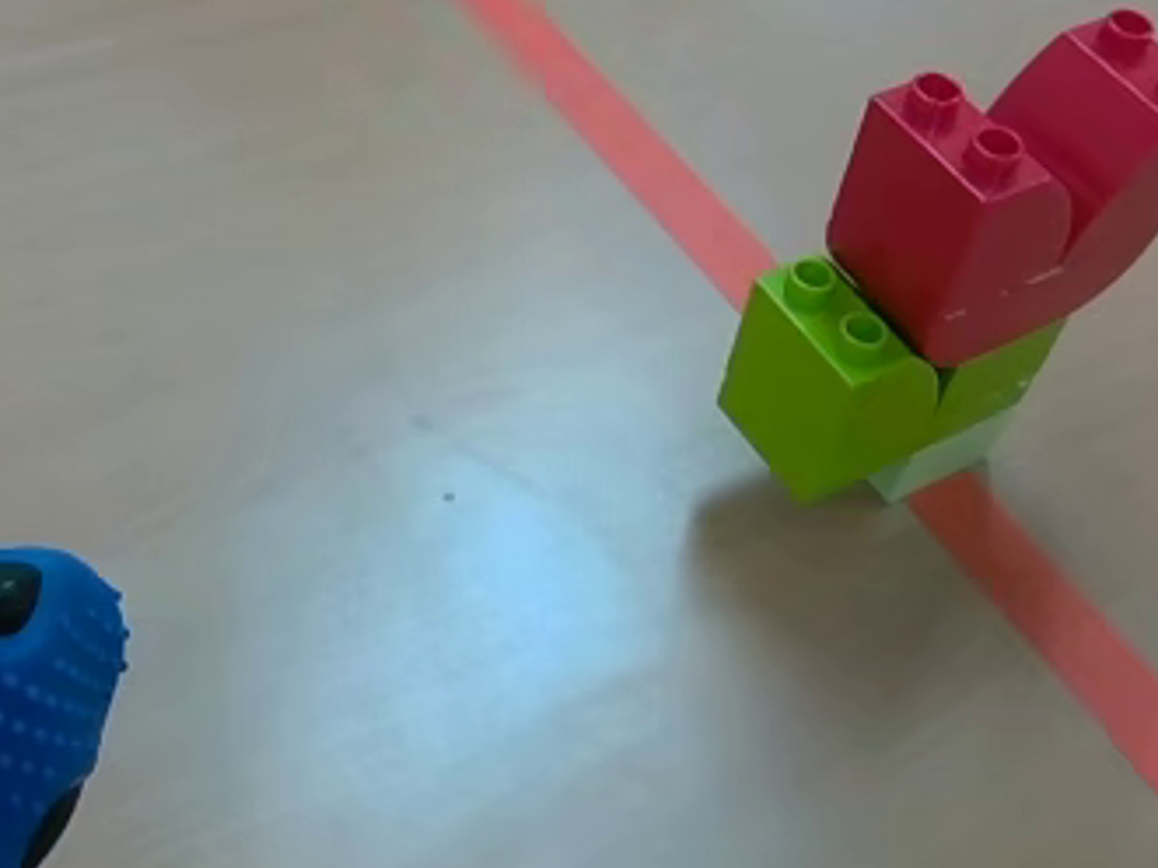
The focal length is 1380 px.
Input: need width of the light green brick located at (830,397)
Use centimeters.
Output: The span of the light green brick located at (830,397) from edge to edge is 4.4cm.
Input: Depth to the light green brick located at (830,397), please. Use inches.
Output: The estimated depth of the light green brick located at (830,397) from the camera is 10.2in.
